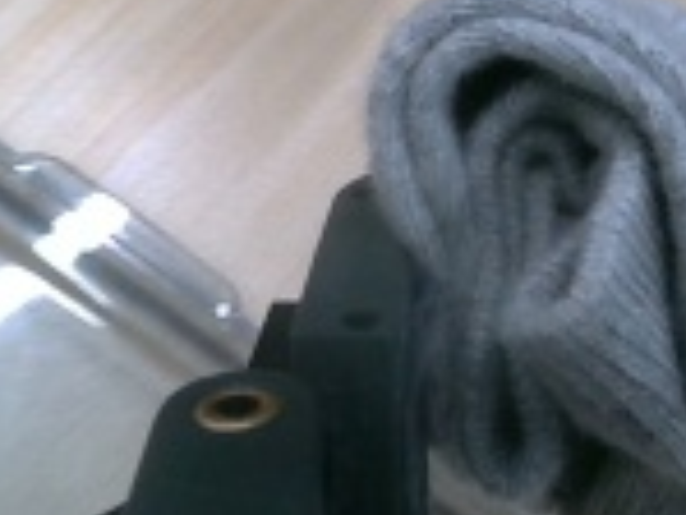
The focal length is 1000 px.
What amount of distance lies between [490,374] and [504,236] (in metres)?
0.012

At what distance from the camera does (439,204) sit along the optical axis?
8.9 cm

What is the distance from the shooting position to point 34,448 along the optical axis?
158mm

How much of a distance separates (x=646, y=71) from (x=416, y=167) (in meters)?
0.022

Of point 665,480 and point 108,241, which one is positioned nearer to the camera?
point 665,480

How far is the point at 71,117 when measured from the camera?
180mm

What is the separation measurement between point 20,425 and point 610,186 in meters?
0.109

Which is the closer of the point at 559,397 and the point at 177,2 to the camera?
the point at 559,397

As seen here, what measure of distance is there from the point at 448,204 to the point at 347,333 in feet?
0.064

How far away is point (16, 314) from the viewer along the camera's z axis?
0.164 meters

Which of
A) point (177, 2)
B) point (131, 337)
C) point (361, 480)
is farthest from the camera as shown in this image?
point (177, 2)

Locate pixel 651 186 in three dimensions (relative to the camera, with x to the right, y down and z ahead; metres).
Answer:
(0.026, -0.006, 0.081)

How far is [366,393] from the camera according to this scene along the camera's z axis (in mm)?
75

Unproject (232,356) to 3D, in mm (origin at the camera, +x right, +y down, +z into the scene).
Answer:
(-18, 16, 170)

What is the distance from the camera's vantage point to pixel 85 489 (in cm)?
15.8

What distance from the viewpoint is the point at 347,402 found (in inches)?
2.95

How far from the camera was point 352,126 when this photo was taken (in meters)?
0.193
